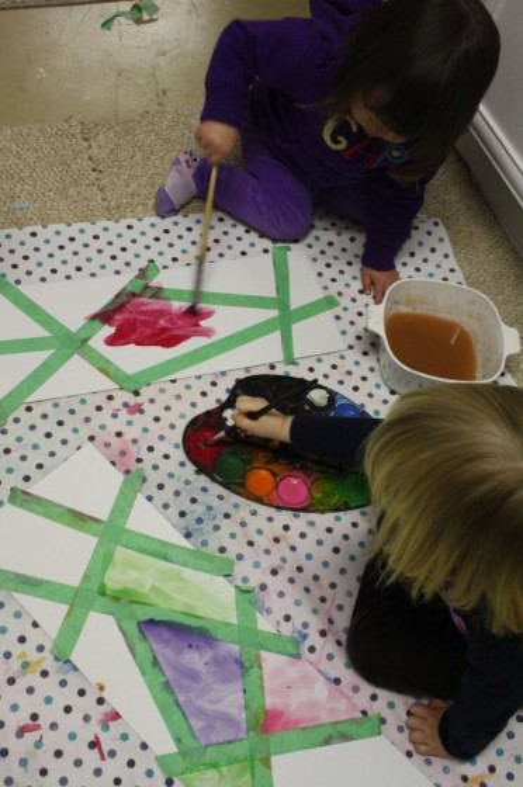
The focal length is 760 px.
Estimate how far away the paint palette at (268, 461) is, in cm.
95.8
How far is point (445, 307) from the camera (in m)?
1.053
